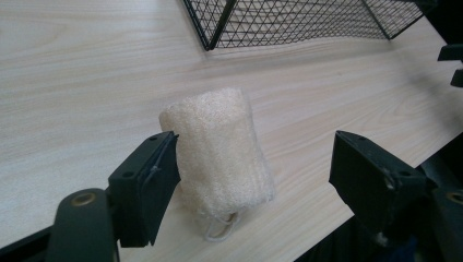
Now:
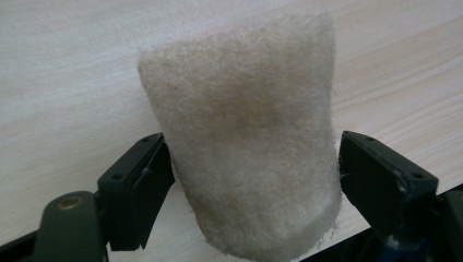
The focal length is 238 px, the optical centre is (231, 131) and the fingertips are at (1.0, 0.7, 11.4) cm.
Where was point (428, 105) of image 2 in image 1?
[318, 159]
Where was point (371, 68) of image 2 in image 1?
[280, 137]
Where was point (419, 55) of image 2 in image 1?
[304, 131]
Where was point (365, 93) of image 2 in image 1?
[280, 151]
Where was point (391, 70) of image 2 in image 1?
[291, 138]
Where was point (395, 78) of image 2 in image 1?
[295, 143]
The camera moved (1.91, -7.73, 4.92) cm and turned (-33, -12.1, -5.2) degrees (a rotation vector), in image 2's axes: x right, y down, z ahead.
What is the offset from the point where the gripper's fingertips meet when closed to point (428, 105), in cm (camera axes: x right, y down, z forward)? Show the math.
Match in image 1: (318, 159)
Lens distortion: small
Without the rotation = (318, 159) rotated by (33, 12.1, 5.2) degrees = (398, 21)
Parallax in y = 21 − 105 = -84 px
Pixels from centre = 21 − 131 = -110 px
Depth = (focal length × move down − pixels from centre × move ahead) / parallax = (238 × (-7.73) − (-110) × 4.92) / (-84) = (-1839.74 − (-541.2)) / (-84) = -1298.54 / (-84) = 15.5 cm
Right of the camera ≈ 13.0 cm
Down from the camera ≈ -1.7 cm
From the fingertips = (right, down, depth) − fingertips = (13.0, -1.7, 15.5) − (1.0, 0.7, 11.4) = (12.0, -2.4, 4.1) cm
Between the fingers? no
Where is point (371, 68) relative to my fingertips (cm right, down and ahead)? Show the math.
Match in image 1: (280, 137)
Lens distortion: small
Without the rotation = (280, 137) rotated by (33, 12.1, 5.2) degrees = (358, -12)
Parallax in y = -12 − 68 = -80 px
Pixels from centre = -12 − 131 = -143 px
Depth = (focal length × move down − pixels from centre × move ahead) / parallax = (238 × (-7.73) − (-143) × 4.92) / (-80) = (-1839.74 − (-703.56)) / (-80) = -1136.18 / (-80) = 14.2 cm
Right of the camera ≈ 8.5 cm
Down from the camera ≈ -3.8 cm
From the fingertips = (right, down, depth) − fingertips = (8.5, -3.8, 14.2) − (1.0, 0.7, 11.4) = (7.5, -4.5, 2.8) cm
Between the fingers? no
